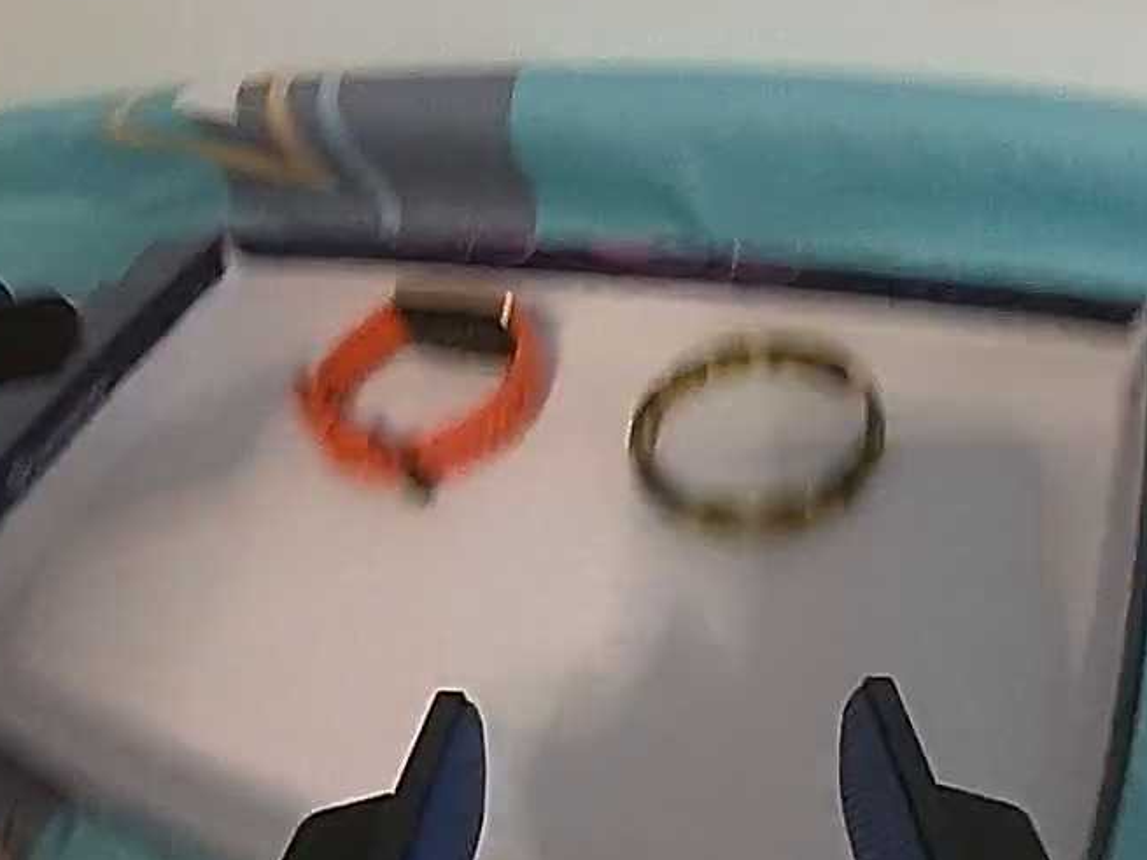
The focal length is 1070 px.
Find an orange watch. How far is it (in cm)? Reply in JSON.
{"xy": [457, 323], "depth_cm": 29.5}
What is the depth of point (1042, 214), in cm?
29.1
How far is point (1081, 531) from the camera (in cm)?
22.3
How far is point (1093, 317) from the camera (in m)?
0.238
